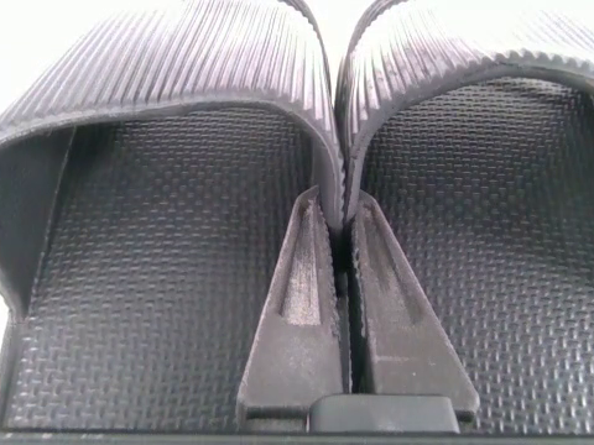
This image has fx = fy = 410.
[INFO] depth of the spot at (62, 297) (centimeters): 12.9
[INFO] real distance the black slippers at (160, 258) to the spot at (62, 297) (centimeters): 3.2
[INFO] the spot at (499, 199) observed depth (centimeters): 13.9
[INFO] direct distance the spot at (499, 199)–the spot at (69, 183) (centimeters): 14.9
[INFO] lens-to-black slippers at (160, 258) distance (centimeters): 13.4
